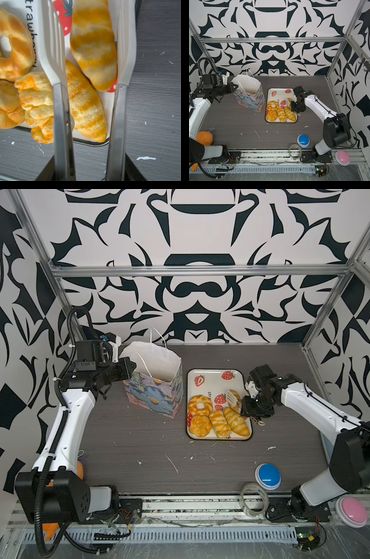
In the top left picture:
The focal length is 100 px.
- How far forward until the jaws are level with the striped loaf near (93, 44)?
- Roughly 70 millimetres ahead of the tips.
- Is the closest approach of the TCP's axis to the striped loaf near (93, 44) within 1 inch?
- No.
